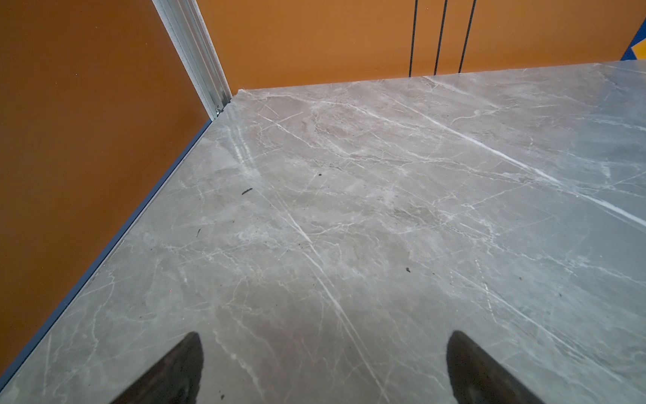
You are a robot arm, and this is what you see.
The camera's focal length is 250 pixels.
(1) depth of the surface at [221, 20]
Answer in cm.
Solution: roughly 40 cm
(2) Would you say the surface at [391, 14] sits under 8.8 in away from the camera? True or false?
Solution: false
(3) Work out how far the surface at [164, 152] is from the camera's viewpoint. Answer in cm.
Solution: roughly 37 cm
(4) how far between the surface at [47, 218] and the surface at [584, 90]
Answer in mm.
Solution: roughly 578 mm
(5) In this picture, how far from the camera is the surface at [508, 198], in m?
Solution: roughly 0.21 m
